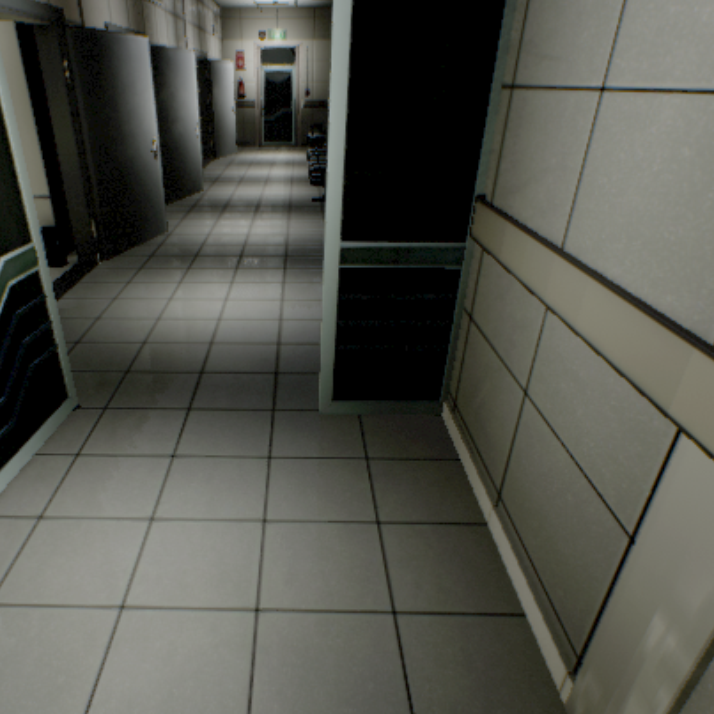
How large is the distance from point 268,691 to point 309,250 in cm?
557

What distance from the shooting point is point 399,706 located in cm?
165

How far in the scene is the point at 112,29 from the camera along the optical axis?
6.65 metres

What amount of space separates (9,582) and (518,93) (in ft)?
9.10

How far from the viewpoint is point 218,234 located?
7.33 metres

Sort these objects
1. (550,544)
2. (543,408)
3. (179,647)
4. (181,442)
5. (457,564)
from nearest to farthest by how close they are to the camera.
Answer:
(179,647) < (550,544) < (543,408) < (457,564) < (181,442)

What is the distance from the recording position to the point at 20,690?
5.07 ft

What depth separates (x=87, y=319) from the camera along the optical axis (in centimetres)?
447

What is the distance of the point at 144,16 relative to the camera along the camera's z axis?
819cm

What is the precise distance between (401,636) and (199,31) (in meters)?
13.8

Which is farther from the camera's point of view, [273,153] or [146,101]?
[273,153]

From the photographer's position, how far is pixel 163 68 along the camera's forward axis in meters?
8.48

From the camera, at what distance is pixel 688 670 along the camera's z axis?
1228 mm

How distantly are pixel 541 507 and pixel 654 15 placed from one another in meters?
1.41

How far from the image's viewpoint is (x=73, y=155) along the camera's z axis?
550 centimetres

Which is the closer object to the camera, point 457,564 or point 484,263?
point 457,564

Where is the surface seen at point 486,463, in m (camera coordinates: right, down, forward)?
(0.57, 0.50, 2.63)

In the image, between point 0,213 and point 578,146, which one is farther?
point 0,213

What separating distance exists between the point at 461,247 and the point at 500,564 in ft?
5.07

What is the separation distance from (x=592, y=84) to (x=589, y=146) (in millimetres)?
176

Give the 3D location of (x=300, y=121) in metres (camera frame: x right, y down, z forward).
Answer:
(-1.79, -6.71, 17.61)

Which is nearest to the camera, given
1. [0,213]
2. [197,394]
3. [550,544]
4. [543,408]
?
[550,544]

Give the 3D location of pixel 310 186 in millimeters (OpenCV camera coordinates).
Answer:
(-926, -3049, 10994)
